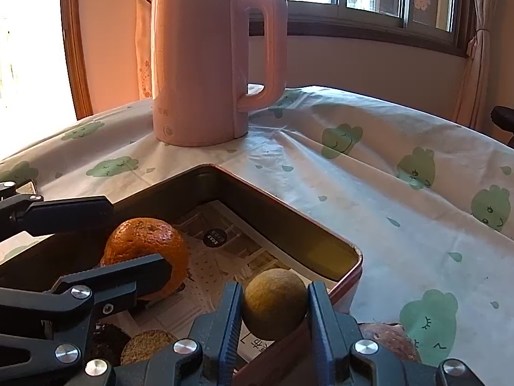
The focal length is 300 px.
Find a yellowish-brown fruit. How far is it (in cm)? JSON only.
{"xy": [274, 306], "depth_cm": 10.6}
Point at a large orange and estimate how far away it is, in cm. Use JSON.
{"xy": [140, 236], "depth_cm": 14.2}
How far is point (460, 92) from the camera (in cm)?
173.6
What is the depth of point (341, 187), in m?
0.28
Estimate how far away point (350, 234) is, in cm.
23.5
